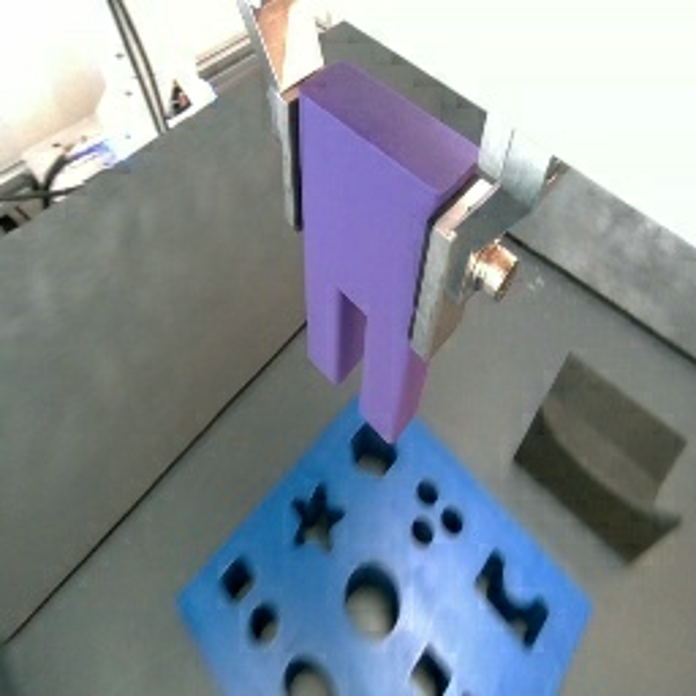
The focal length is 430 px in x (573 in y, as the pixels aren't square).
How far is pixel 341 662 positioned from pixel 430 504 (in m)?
0.129

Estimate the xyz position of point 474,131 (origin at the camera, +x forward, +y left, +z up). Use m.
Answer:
(0.605, -0.192, 0.235)

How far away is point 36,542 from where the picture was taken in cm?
35.9

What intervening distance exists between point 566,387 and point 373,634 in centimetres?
27.9

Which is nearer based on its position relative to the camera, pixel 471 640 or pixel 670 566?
pixel 471 640

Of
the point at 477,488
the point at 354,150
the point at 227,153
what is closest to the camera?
the point at 354,150

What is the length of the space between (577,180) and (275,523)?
1.595ft

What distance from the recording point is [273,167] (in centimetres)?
47.9

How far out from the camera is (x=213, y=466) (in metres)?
0.430

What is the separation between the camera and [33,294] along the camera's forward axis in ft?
1.169

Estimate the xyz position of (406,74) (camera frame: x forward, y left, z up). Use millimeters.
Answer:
(590, -93, 289)

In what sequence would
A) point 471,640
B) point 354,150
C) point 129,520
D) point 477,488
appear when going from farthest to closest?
point 129,520 → point 477,488 → point 471,640 → point 354,150

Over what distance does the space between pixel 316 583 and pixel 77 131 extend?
68.8 cm

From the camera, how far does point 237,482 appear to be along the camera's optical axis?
0.422 meters

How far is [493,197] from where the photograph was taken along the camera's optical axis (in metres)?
0.099

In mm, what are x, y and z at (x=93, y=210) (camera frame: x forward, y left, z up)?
(382, 222, 95)

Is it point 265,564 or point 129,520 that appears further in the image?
point 129,520

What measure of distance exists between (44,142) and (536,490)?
805mm

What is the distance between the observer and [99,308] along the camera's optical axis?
15.17 inches

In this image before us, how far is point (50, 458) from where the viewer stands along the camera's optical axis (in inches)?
14.33

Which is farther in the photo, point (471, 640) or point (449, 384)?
point (449, 384)

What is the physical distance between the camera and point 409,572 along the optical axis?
13.11 inches

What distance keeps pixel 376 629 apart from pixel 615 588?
21.6cm
